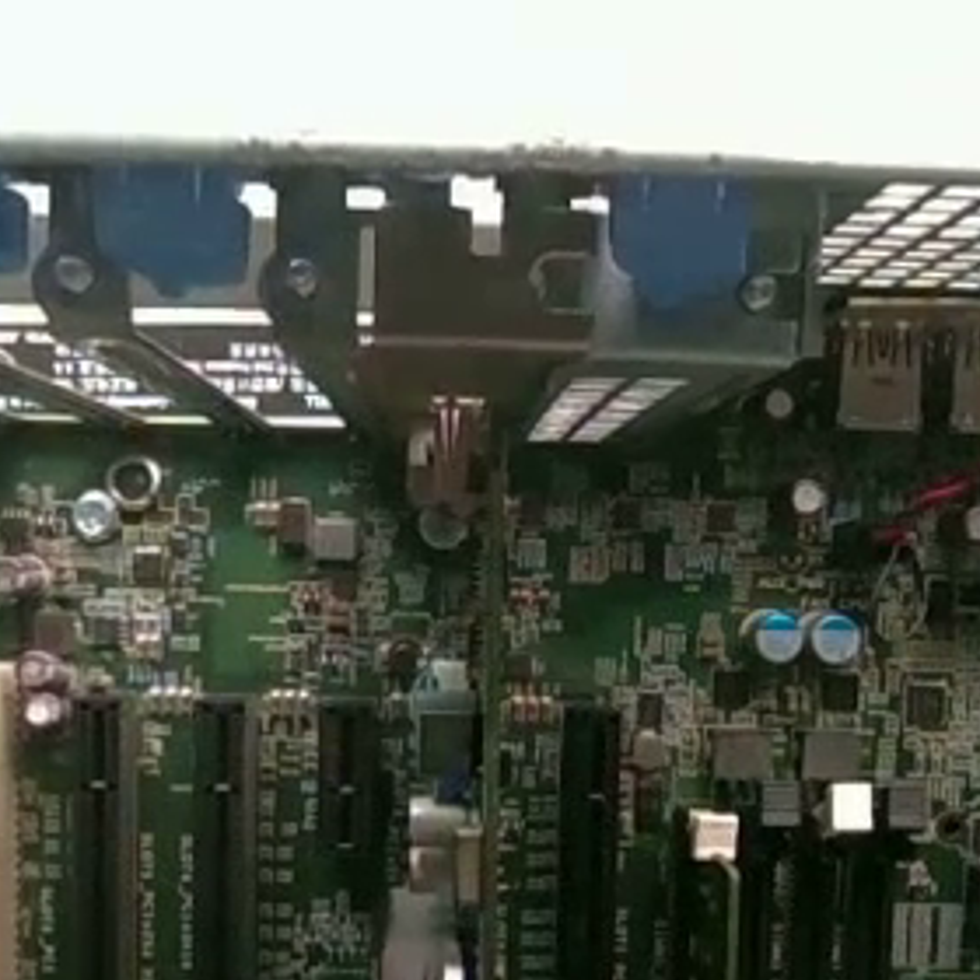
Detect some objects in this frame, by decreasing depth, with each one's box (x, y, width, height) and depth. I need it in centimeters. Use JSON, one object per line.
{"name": "black RAM slot", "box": [318, 696, 70, 218], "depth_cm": 23.0}
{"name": "blue capacitor", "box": [805, 612, 59, 56], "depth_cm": 22.7}
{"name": "blue capacitor", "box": [742, 609, 63, 56], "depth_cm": 22.6}
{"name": "blue plastic clip", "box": [609, 175, 143, 137], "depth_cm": 11.4}
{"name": "blue plastic clip", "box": [91, 164, 161, 134], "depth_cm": 11.4}

